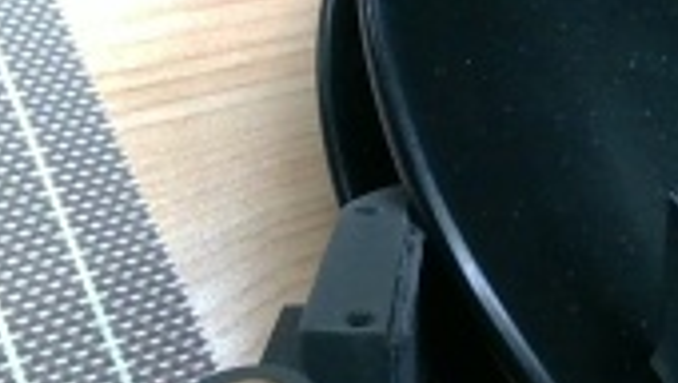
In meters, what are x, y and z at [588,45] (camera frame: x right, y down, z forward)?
(0.049, -0.028, 0.164)

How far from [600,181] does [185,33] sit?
0.081 meters

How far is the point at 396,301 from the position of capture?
81 millimetres

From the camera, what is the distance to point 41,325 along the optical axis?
0.133m

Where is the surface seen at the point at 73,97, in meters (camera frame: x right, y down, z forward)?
(-0.044, -0.016, 0.155)

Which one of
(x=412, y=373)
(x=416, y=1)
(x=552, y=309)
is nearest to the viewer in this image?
(x=412, y=373)

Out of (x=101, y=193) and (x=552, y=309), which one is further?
(x=101, y=193)

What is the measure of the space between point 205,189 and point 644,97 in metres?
0.085

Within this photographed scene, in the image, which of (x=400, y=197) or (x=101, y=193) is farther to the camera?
(x=101, y=193)

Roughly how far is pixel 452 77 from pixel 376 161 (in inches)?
0.89

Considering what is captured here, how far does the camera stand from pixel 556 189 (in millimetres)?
134

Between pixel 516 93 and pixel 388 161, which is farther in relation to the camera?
pixel 516 93

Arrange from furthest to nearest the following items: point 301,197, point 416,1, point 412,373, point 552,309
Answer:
point 301,197, point 416,1, point 552,309, point 412,373

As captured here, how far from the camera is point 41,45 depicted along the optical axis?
0.524 feet

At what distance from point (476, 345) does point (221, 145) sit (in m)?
0.076

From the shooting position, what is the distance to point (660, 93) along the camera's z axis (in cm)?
16.7

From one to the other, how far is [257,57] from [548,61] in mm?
55

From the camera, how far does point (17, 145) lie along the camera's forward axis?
148 mm

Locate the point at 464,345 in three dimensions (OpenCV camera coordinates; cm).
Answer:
(1.4, 1.7, 9.5)

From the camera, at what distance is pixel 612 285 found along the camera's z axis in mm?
125

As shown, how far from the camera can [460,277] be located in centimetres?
8.9

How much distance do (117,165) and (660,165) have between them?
3.81 inches

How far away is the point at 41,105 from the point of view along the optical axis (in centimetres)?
15.3
